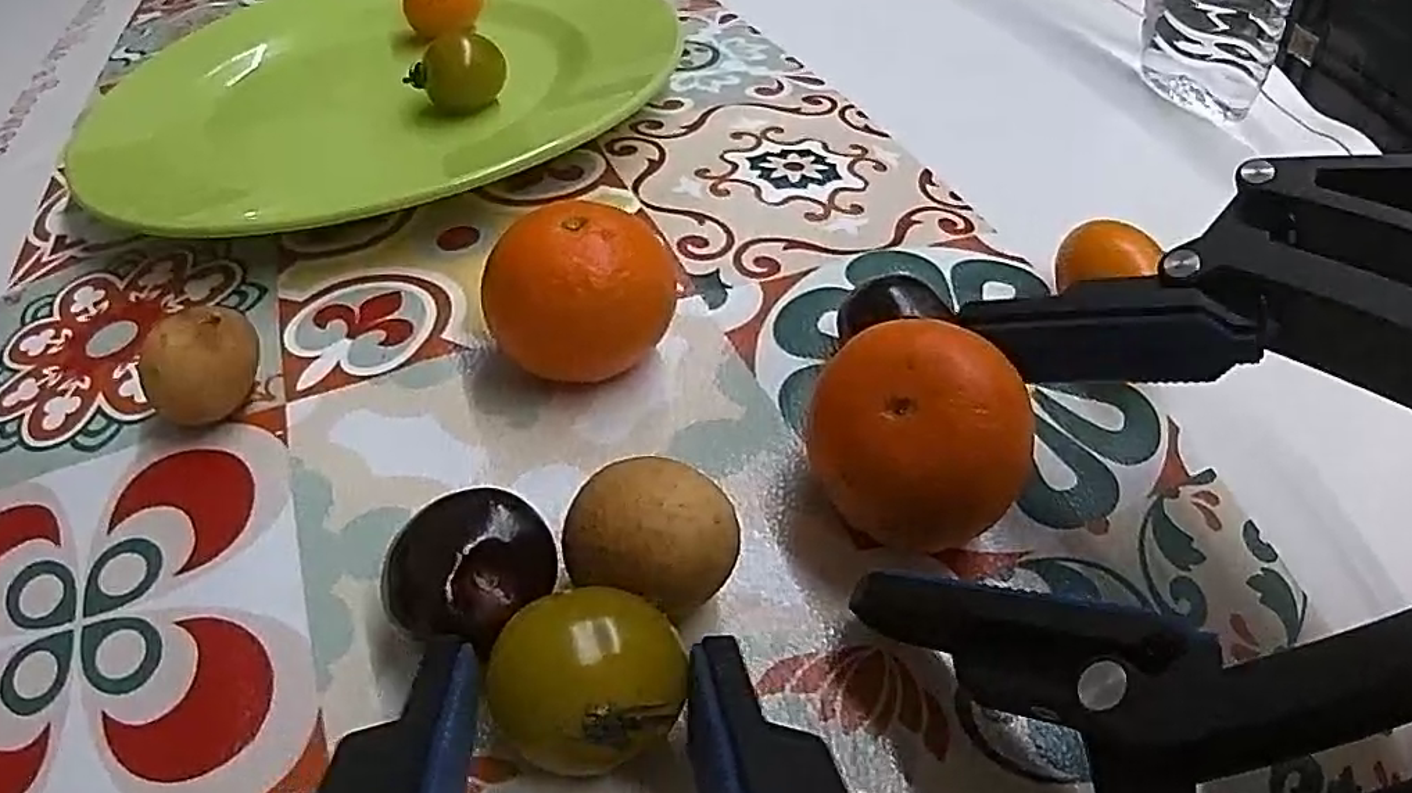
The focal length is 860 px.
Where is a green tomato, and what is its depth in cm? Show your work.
Pixel: (586, 680)
Endpoints: (495, 724), (675, 631)
Size in pixels = √((675 − 495)² + (724 − 631)²) = 203 px
True size ≈ 2.9 cm
Depth = focal length × true size / size in pixels = 860 × 2.9 / 203 = 12.3 cm
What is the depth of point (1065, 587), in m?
0.14
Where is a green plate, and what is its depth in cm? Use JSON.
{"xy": [285, 117], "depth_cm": 27.2}
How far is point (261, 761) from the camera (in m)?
0.13
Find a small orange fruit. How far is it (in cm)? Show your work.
Pixel: (577, 286)
Endpoints: (481, 285), (676, 298)
Size in pixels = √((676 − 481)² + (298 − 285)²) = 195 px
True size ≈ 3.9 cm
Depth = focal length × true size / size in pixels = 860 × 3.9 / 195 = 17.2 cm
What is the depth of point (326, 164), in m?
0.25
